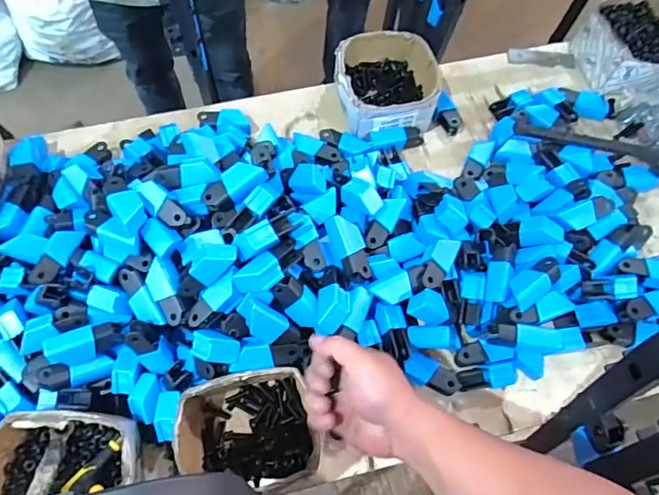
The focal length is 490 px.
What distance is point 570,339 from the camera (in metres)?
0.652

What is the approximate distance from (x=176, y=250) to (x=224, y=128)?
0.874 feet

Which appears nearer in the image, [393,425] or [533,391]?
[393,425]

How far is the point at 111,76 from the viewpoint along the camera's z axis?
1.968 metres

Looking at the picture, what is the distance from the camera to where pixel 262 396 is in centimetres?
62.1

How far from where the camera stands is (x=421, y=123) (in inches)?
32.83

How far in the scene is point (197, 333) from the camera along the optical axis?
57.0cm

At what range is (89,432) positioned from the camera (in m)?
0.585

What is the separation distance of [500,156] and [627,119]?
0.919 ft

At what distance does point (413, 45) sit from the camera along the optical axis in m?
0.868

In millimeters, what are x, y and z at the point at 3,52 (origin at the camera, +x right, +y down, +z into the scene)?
(-1266, -758, 1881)

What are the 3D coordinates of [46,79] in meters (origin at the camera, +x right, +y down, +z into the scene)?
(-1.137, -0.675, 1.947)

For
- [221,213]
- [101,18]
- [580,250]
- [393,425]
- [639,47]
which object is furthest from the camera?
[101,18]

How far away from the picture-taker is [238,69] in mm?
1404

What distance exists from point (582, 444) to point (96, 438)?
1.835ft

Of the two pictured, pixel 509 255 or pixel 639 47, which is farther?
pixel 639 47

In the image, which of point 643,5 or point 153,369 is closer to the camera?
point 153,369

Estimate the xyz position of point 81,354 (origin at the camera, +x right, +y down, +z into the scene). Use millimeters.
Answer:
(-296, 127, 576)

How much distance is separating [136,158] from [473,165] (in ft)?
1.742

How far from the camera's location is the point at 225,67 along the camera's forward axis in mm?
1371

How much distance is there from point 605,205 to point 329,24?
1213 millimetres

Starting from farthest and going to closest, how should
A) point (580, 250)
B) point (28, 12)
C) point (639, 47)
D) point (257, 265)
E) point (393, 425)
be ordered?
1. point (28, 12)
2. point (639, 47)
3. point (580, 250)
4. point (257, 265)
5. point (393, 425)

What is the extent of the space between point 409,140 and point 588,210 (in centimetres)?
28.9
